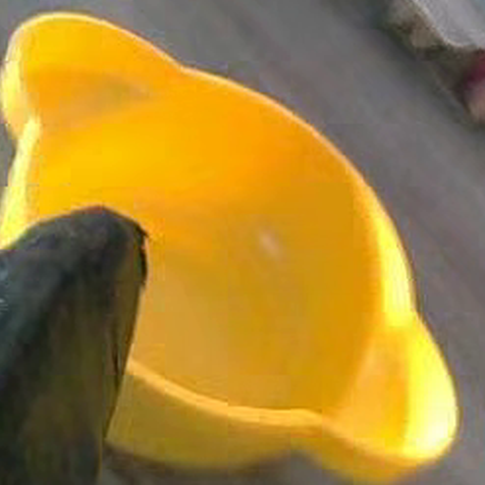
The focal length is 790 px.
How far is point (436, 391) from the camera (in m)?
0.191
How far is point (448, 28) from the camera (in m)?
0.385
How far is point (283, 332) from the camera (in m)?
0.229
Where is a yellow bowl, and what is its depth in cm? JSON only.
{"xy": [216, 258], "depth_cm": 23.5}
